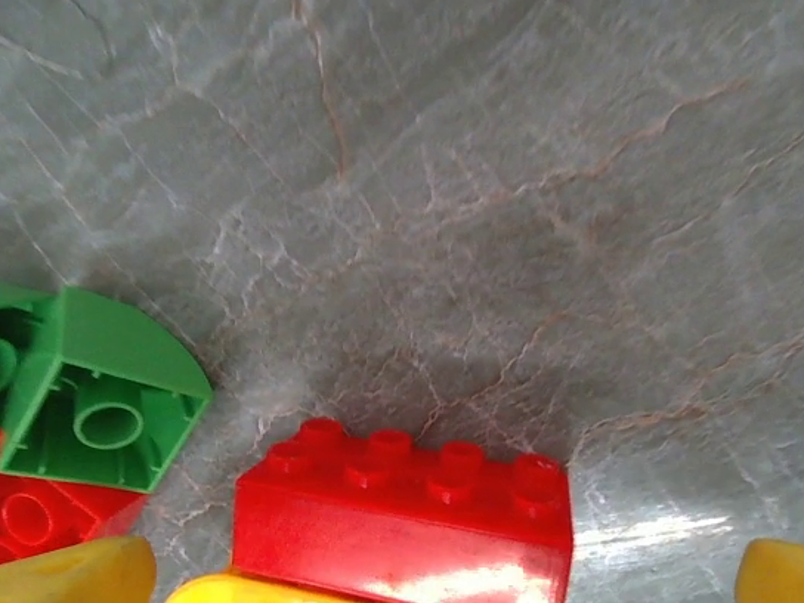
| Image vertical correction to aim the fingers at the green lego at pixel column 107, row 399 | up |
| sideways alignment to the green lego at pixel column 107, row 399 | left by 0.071 m |
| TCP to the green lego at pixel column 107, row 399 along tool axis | 0.035 m |
